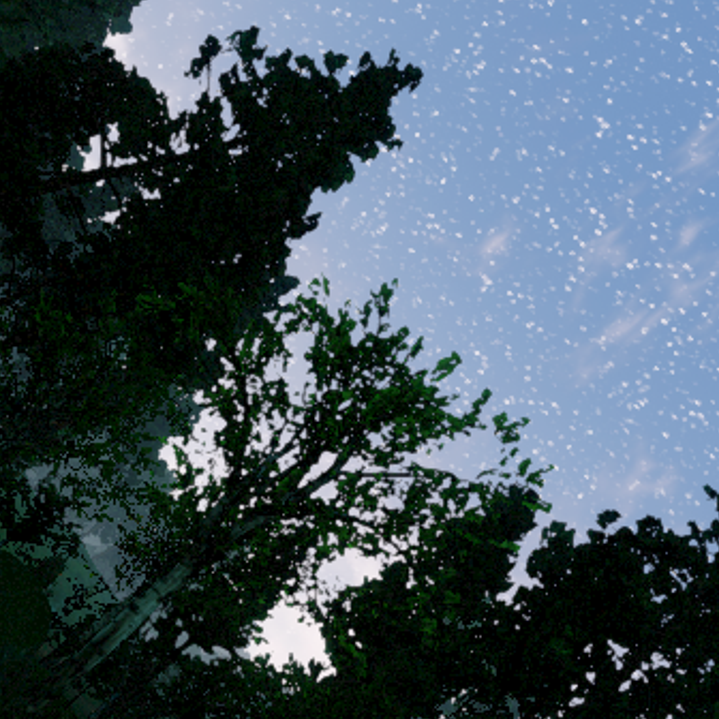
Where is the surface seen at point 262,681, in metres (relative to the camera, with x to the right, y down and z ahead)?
(-6.51, 21.42, 42.24)

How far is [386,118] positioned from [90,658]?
132 ft

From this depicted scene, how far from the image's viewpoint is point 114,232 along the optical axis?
44.2 m

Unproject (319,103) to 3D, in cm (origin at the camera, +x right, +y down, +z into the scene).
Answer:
(-274, -1548, 4576)

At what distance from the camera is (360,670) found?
23131 mm

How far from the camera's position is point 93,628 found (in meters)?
44.8

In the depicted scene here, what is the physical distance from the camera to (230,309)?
2883 cm

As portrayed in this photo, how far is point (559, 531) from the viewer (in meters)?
50.2

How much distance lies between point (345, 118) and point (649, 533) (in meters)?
33.5

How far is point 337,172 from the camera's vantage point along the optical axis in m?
46.4

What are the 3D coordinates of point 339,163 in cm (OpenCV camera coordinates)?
(-170, -1314, 5051)

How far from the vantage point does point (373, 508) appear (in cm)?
2633

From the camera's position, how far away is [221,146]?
42.8 meters

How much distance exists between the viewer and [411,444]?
73.8 feet
